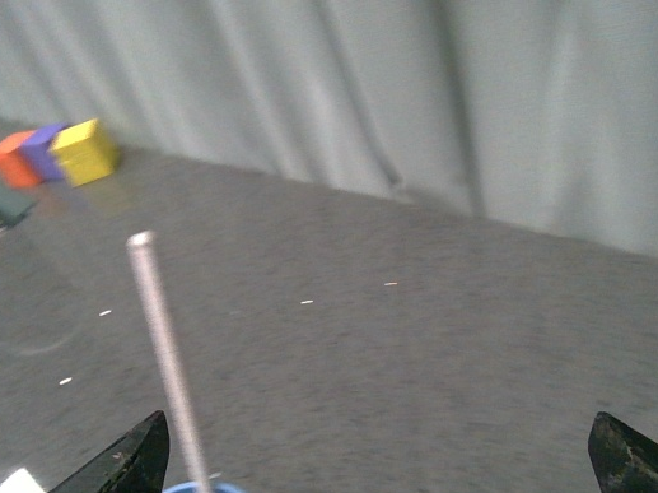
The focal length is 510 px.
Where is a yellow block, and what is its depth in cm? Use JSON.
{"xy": [85, 153], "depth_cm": 72.0}
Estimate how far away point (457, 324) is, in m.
0.38
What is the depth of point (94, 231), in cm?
65.1
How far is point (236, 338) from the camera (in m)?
0.43
